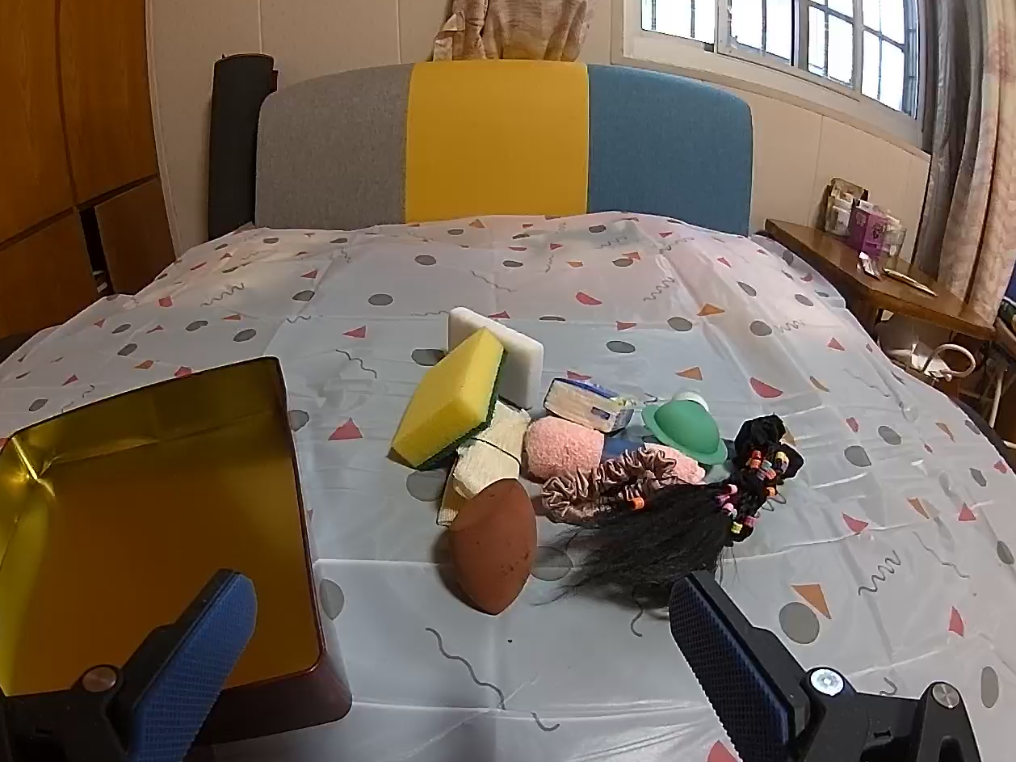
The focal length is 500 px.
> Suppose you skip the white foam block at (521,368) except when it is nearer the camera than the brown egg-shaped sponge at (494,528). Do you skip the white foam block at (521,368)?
yes
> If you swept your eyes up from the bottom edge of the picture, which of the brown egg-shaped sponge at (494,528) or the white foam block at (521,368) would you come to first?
the brown egg-shaped sponge
